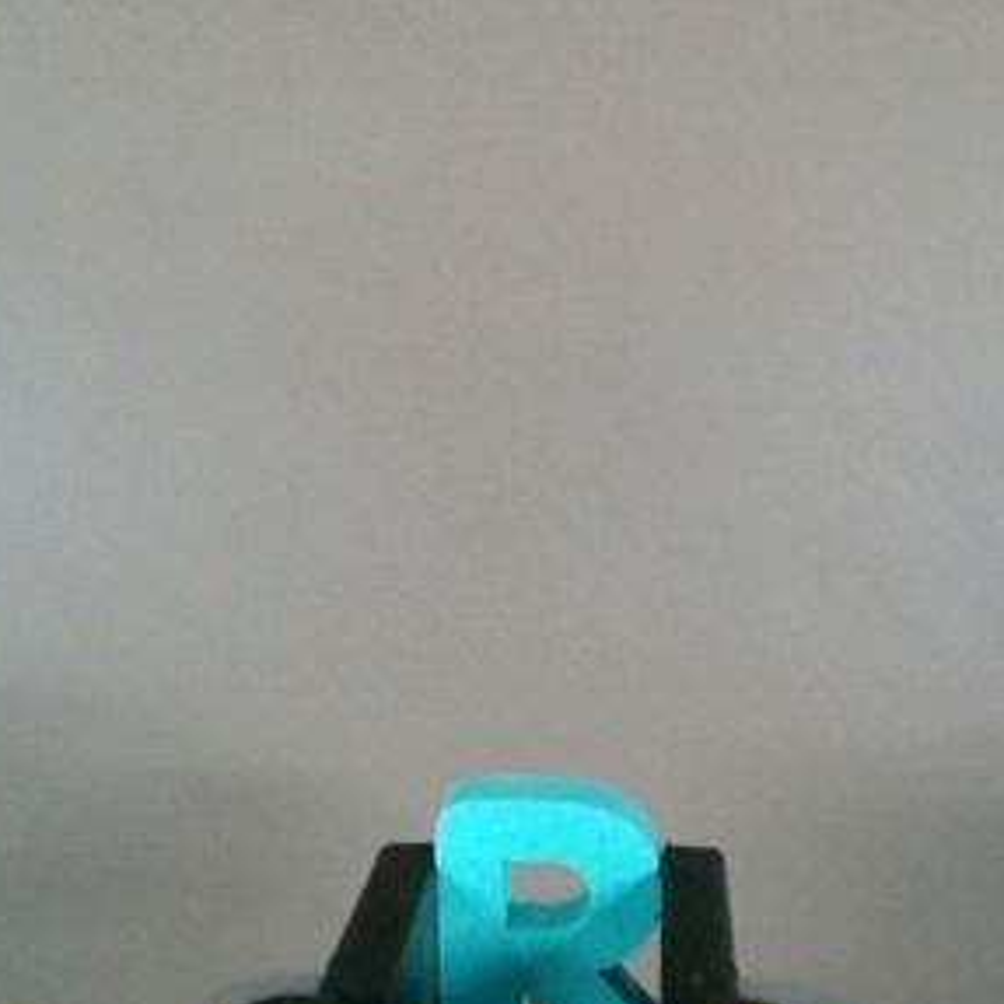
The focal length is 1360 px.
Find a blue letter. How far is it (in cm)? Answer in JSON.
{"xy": [508, 949], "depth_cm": 14.2}
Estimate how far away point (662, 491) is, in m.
0.300
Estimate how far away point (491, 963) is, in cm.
14.3
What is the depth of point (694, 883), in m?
0.149
